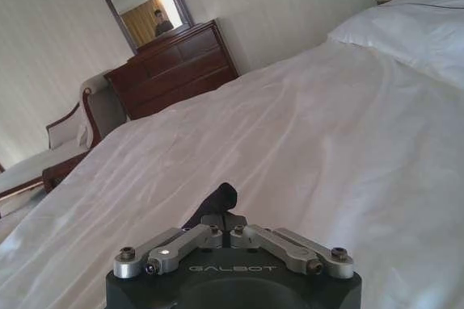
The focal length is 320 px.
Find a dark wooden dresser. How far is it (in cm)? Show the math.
Pixel: (186, 64)
Edge pixels: (116, 92), (225, 48)
Size in the image = sqrt((225 - 116)**2 + (92 - 48)**2) = 118 px
Real size ~ 113.3 cm
Depth = focal length * real size / size in the image = 320 * 113.3 / 118 = 307.3 cm
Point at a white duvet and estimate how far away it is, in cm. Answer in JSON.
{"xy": [340, 144], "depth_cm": 54.7}
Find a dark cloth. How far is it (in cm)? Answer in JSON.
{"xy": [166, 25], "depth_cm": 322.6}
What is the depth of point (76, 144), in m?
3.246
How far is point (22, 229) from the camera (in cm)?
85.7
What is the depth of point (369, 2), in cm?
299.6
